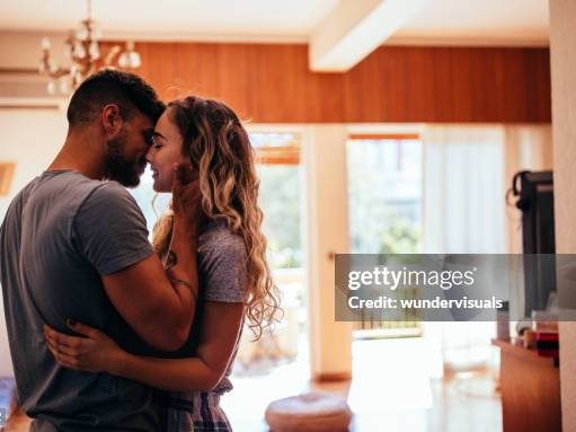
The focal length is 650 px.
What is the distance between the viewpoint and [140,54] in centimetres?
501

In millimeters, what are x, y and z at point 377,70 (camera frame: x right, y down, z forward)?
(733, -1198, 5394)

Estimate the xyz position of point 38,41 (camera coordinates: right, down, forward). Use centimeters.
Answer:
(-189, -132, 490)

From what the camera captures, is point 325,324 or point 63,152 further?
point 325,324

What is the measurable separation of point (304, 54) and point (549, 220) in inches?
103

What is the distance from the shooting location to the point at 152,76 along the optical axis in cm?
500

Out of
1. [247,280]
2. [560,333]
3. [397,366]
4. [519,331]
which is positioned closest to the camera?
[247,280]

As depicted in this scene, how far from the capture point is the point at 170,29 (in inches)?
196

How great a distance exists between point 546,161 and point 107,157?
5.17 metres

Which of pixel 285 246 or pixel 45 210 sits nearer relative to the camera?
pixel 45 210

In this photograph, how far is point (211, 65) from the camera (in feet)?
16.8

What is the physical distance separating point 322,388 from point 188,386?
4091mm

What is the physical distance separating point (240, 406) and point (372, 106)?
2.59 metres

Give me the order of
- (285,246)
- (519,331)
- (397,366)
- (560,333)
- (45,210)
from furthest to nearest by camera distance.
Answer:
(285,246) → (397,366) → (519,331) → (560,333) → (45,210)

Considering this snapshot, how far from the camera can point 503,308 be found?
2.30 m

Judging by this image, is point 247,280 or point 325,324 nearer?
point 247,280

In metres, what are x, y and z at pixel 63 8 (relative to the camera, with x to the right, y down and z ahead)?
(-1.52, -1.40, 4.38)

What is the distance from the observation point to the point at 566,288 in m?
2.06

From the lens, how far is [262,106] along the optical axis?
517 cm

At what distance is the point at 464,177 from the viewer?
18.8ft

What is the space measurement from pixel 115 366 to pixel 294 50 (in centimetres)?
440

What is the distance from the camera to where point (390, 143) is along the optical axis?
6294mm

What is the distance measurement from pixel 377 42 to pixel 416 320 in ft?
8.95
